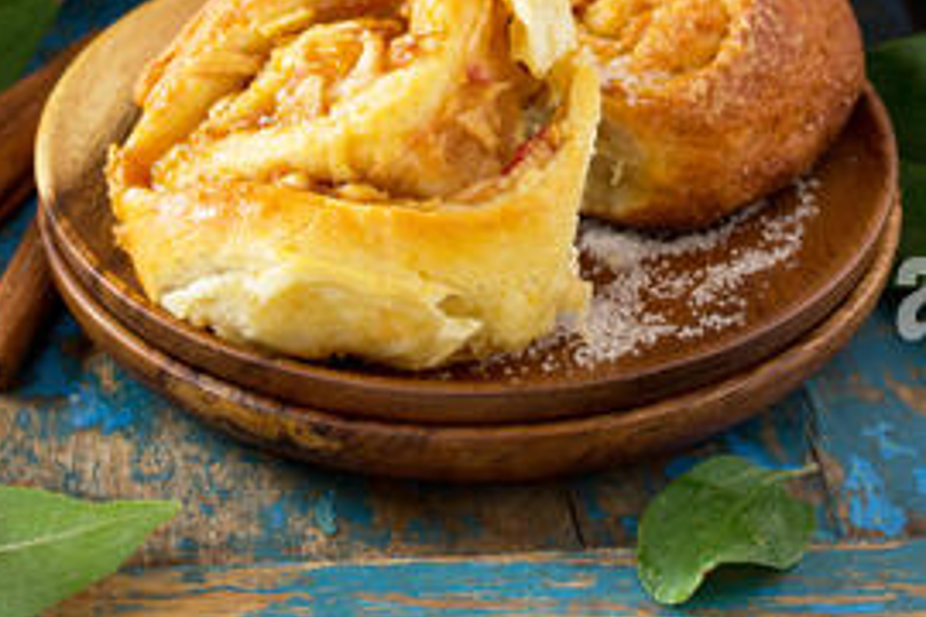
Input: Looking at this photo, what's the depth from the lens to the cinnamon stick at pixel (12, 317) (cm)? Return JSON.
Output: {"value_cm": 61.4}
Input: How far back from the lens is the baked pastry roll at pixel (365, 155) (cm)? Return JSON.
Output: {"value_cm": 56.7}
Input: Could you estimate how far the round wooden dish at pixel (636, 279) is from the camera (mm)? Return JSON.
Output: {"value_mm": 596}
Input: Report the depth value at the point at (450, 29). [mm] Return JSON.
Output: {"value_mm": 575}
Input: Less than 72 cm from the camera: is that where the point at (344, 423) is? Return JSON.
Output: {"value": true}
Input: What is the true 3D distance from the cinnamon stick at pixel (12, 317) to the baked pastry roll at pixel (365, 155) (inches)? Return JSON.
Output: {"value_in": 3.4}
